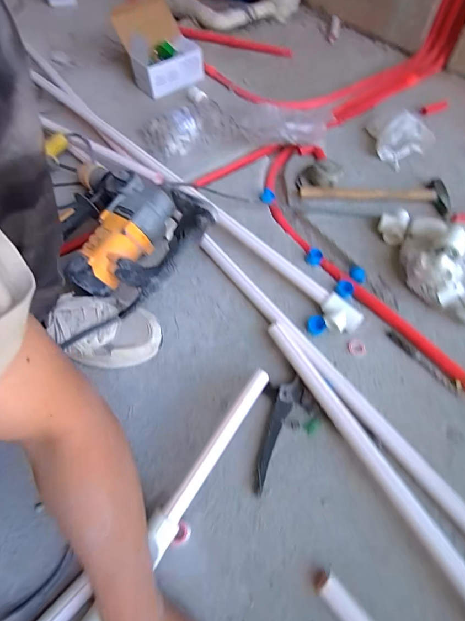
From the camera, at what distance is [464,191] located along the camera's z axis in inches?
29.01

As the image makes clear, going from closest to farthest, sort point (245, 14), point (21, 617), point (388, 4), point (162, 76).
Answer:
point (21, 617) < point (162, 76) < point (388, 4) < point (245, 14)

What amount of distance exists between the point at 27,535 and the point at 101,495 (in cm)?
23.7

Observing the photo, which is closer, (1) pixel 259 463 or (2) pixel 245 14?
(1) pixel 259 463

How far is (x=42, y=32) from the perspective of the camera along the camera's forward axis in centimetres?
111.3

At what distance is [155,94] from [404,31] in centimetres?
79.4

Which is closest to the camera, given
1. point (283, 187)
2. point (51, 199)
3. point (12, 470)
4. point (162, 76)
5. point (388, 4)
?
point (51, 199)

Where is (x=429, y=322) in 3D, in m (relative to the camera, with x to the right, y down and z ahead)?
(0.347, 0.020, 0.588)

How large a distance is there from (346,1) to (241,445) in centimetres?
146.7

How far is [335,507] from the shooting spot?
1.466ft

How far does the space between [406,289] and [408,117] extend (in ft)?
1.45

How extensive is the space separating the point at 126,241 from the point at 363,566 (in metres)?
0.56

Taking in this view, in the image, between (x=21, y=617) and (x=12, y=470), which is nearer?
(x=21, y=617)

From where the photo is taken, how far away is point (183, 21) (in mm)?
1125

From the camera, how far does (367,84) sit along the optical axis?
0.91 meters

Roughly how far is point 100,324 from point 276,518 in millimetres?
362

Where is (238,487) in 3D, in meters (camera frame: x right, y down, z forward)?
(0.008, 0.234, 0.461)

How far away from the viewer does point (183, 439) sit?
502 mm

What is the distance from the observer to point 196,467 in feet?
1.41

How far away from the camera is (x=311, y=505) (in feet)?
1.49

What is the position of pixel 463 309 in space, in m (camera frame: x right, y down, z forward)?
(0.375, -0.003, 0.542)

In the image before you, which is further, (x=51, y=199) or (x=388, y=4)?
(x=388, y=4)

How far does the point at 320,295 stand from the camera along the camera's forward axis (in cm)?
57.2
